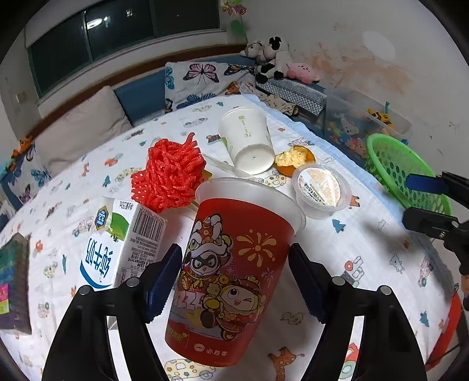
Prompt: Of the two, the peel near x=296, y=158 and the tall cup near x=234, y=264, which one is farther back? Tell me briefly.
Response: I'd go with the peel.

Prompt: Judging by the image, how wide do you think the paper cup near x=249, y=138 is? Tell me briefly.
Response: 2.3 inches, roughly.

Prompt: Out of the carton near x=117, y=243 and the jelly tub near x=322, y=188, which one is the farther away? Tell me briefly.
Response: Looks like the jelly tub.

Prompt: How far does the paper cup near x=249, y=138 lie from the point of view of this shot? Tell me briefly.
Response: Roughly 8.0 inches.

